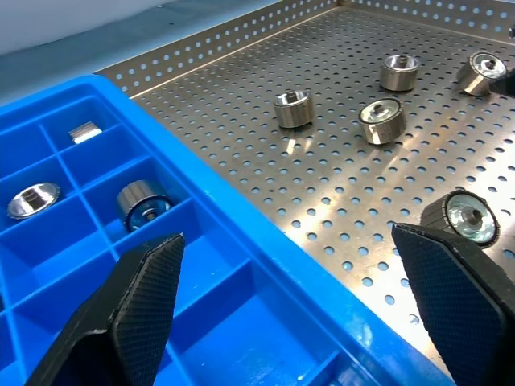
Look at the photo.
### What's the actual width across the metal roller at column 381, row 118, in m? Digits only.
0.035

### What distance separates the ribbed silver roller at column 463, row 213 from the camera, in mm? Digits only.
211

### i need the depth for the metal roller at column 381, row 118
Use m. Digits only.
0.279

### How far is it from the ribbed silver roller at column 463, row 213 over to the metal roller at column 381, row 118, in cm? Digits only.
10.9

